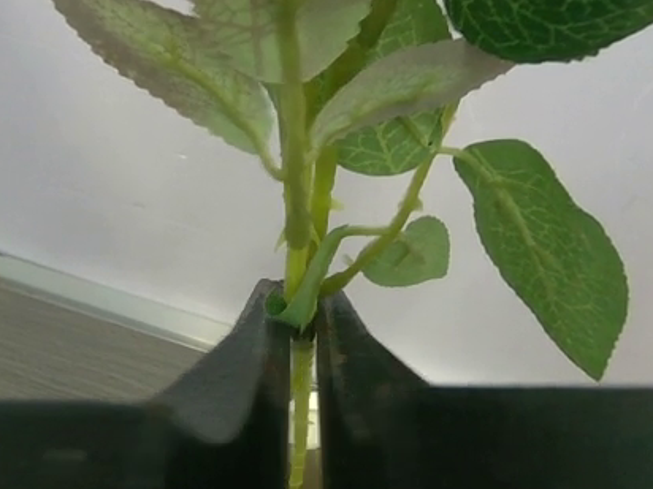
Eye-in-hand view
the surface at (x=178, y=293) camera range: 51.7 cm.
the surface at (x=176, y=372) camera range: 48.6 cm.
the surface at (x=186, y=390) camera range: 8.3 cm.
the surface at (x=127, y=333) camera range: 50.3 cm.
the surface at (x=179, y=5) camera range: 30.7 cm.
